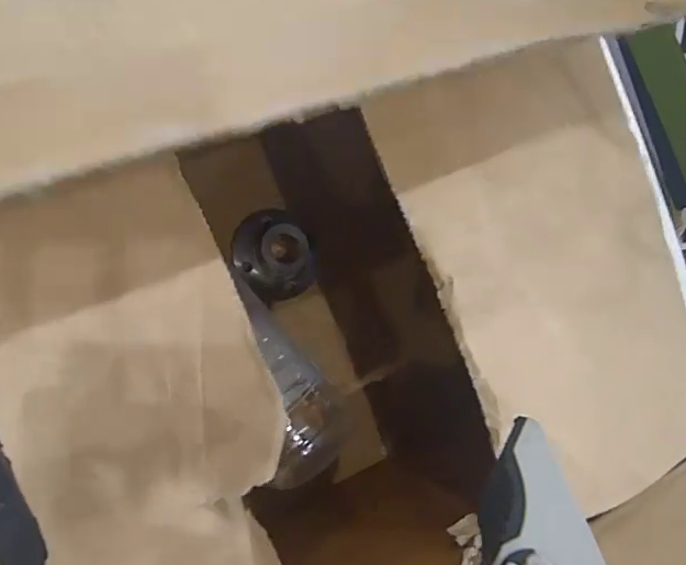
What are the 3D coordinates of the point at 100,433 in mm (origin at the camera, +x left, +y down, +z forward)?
(68, 41, 135)

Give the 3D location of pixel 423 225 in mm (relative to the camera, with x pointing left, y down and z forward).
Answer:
(-26, -18, 187)

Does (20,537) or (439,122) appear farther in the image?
(439,122)

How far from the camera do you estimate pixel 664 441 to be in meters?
0.21

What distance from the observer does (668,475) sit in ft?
0.71

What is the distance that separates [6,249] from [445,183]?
14.2cm

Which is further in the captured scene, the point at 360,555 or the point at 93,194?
the point at 360,555

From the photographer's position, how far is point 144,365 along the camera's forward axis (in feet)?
0.47

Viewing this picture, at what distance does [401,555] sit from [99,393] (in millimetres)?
140

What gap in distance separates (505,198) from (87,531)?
0.585 ft

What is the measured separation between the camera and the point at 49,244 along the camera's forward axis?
0.468ft

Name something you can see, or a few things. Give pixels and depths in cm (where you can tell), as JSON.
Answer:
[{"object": "black cap", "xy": [274, 248], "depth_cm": 33.5}, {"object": "bottle", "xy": [292, 382]}]

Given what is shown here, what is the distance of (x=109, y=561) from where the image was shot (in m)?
0.13

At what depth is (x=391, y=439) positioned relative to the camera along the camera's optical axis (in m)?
0.34

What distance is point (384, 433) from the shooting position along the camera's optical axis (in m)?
0.34

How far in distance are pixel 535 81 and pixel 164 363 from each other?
18.0 cm

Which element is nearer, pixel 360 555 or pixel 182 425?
pixel 182 425

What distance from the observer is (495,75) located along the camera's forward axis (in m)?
0.22
